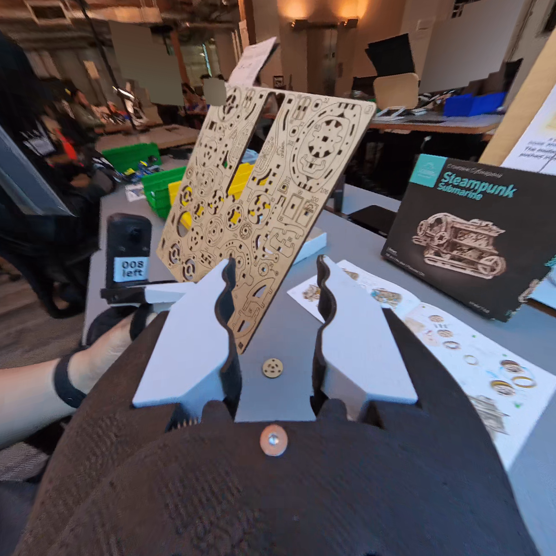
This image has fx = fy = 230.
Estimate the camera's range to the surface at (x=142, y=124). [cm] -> 339.6 centimetres.
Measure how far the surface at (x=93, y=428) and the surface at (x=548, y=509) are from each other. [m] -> 0.318 metres.
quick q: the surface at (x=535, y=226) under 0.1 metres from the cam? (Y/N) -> N.
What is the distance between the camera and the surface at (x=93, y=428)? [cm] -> 5.6 centimetres.
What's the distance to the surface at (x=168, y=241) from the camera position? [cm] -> 24.4 centimetres.
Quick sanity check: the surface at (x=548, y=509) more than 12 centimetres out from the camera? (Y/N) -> Y.
